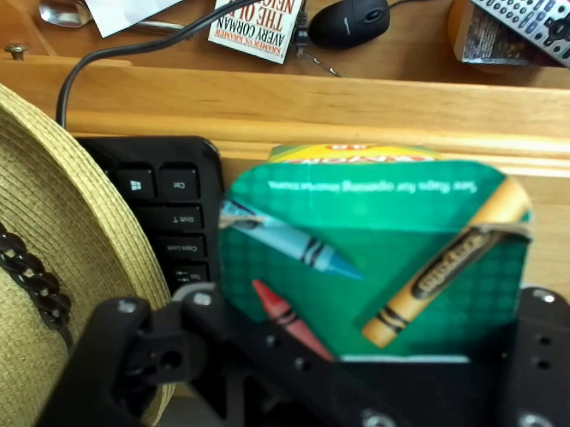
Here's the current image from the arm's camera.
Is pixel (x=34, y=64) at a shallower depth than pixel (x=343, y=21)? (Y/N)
Y
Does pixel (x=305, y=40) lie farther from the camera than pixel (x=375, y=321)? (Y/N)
Y
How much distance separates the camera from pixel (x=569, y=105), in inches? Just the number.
10.9
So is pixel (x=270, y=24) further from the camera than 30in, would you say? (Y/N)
N
